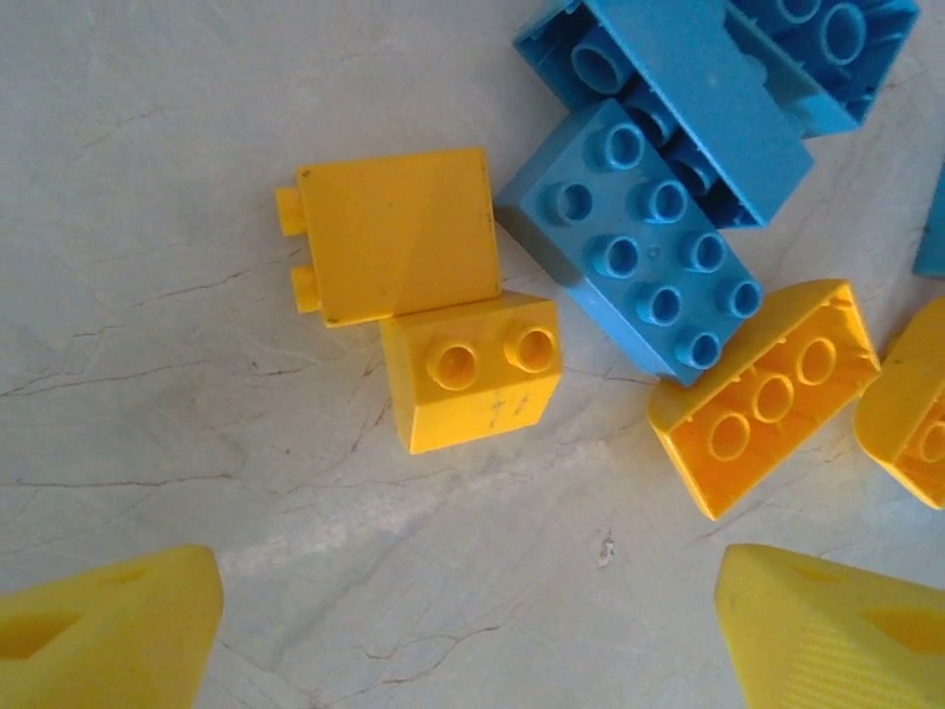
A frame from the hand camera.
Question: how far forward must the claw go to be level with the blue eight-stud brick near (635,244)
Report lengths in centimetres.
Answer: 5.4

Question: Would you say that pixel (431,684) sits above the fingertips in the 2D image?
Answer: no

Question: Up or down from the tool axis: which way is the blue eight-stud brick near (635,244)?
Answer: up

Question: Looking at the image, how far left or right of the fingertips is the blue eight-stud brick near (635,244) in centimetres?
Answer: 3.6 right

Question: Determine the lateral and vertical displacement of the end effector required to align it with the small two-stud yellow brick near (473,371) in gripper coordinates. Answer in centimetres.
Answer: 0.1 right; 2.3 up

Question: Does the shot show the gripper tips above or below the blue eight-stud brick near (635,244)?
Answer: below

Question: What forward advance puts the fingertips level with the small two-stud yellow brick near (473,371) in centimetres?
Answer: 2.8

